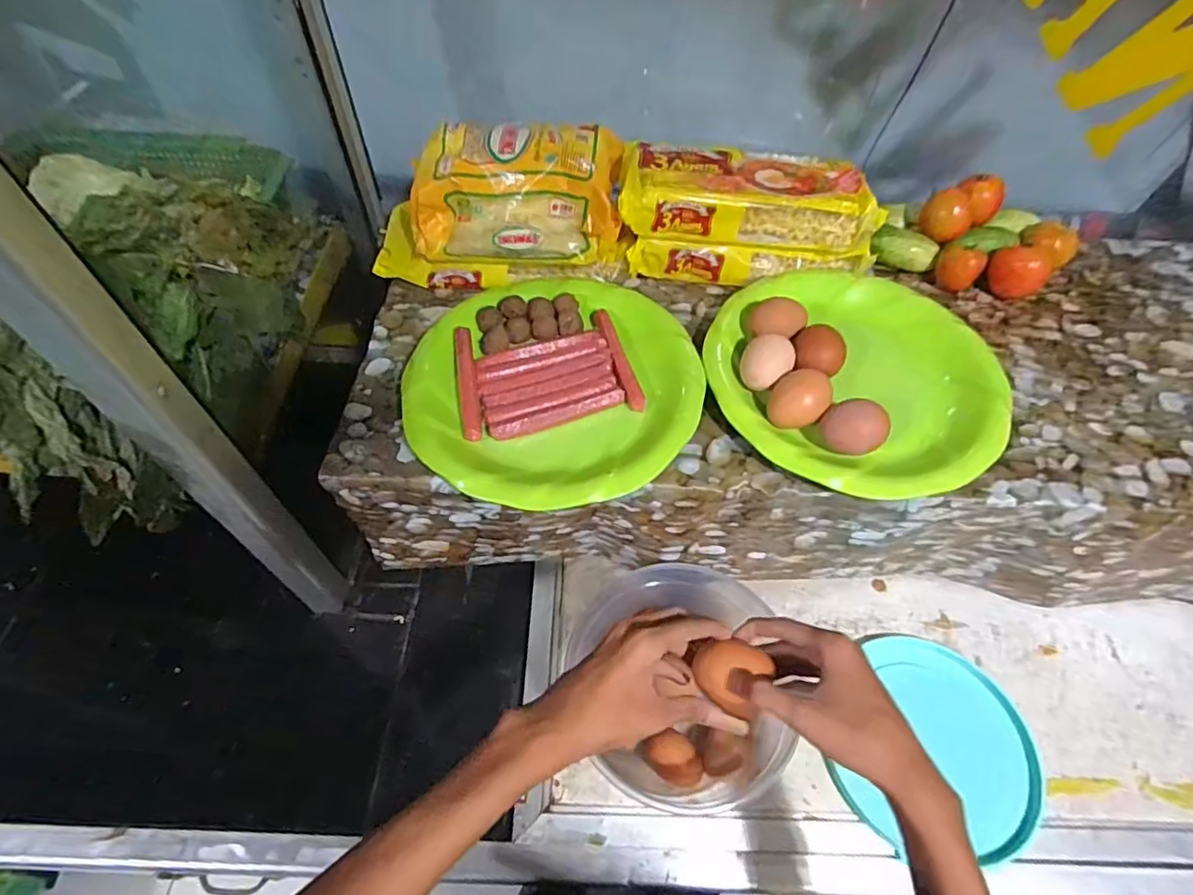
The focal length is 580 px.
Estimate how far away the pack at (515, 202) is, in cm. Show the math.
Opposite edges: (409, 192), (612, 194)
Physical span ≈ 18.9 cm
Apparent span = √((612 − 409)² + (194 − 192)²) = 203 px
Distance from the camera = focal length × physical span / apparent span = 580 × 18.9 / 203 = 54.0 cm
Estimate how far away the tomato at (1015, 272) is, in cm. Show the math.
Opposite edges: (985, 272), (1053, 272)
Physical span ≈ 6.6 cm
Apparent span = 1053 − 985 = 68 px
Distance from the camera = focal length × physical span / apparent span = 580 × 6.6 / 68 = 56.3 cm
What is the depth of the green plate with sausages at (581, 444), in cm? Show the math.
Opposite edges: (399, 395), (705, 395)
Physical span ≈ 25.3 cm
Apparent span = 705 − 399 = 306 px
Distance from the camera = focal length × physical span / apparent span = 580 × 25.3 / 306 = 48.0 cm
